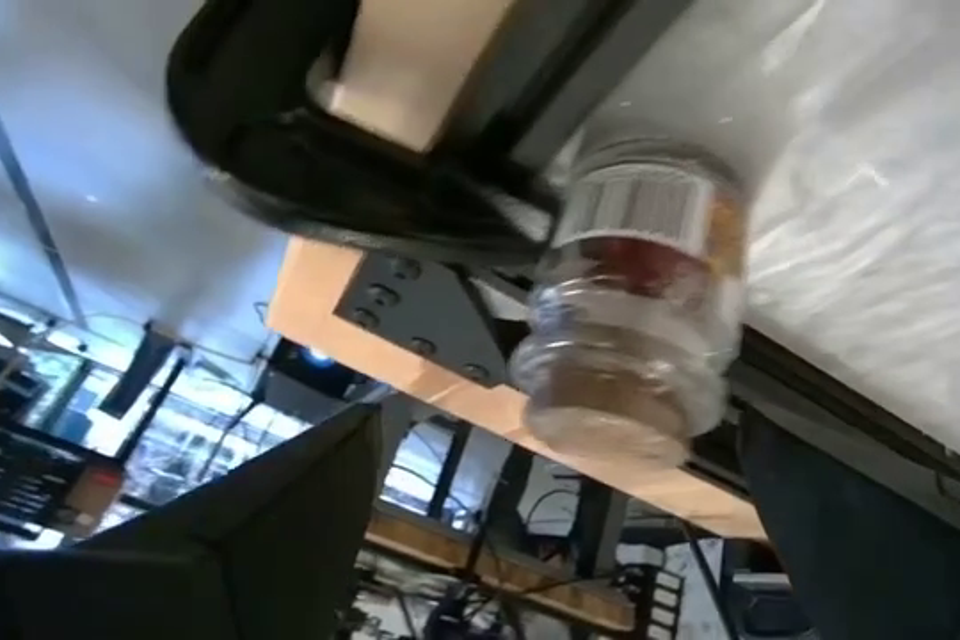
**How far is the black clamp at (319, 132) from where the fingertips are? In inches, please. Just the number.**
2.9

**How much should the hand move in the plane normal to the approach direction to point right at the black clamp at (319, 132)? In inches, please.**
1.8 left, 2.1 up

